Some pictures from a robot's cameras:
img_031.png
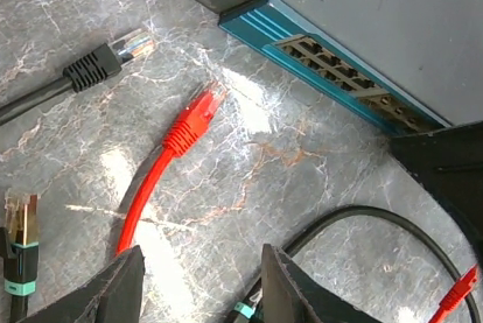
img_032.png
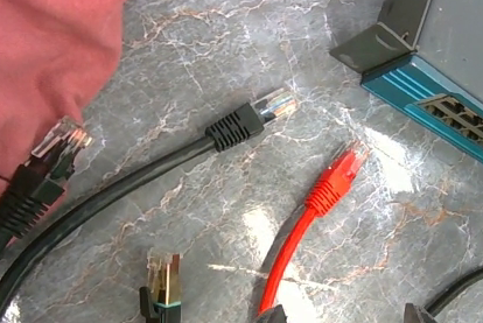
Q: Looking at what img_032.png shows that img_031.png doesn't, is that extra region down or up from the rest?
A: up
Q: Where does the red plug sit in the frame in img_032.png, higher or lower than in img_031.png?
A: lower
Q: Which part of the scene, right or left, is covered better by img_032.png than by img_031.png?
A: left
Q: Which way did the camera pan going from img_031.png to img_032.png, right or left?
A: left
